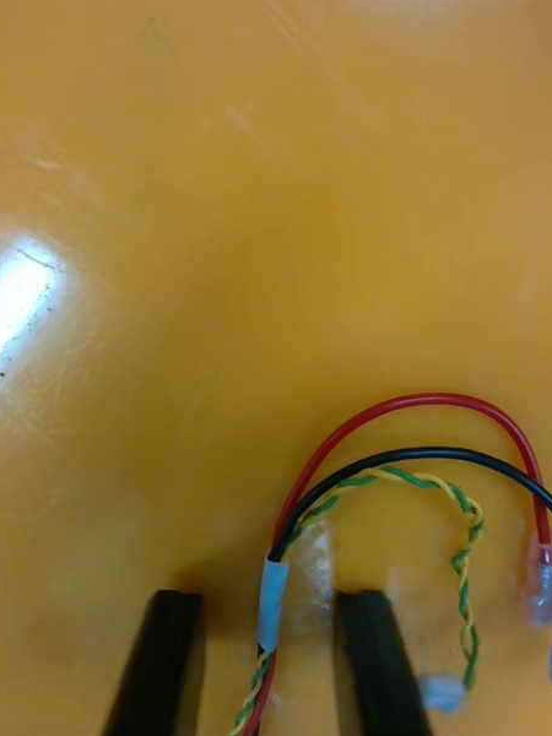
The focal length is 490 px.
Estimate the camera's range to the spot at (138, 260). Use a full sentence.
From the look of it, the spot at (138, 260) is 75 mm from the camera.
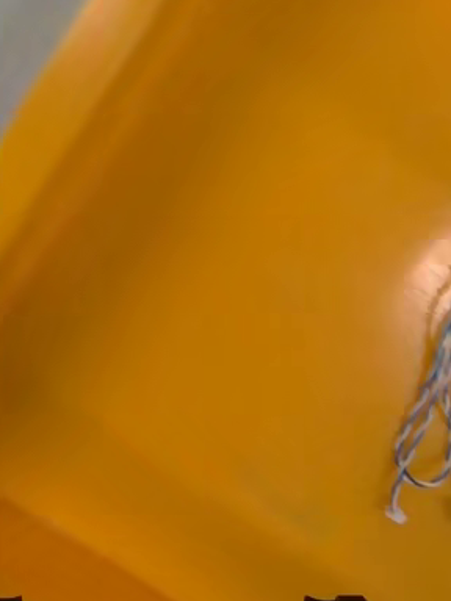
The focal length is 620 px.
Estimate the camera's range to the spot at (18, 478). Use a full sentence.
From the look of it, the spot at (18, 478) is 238 mm from the camera.
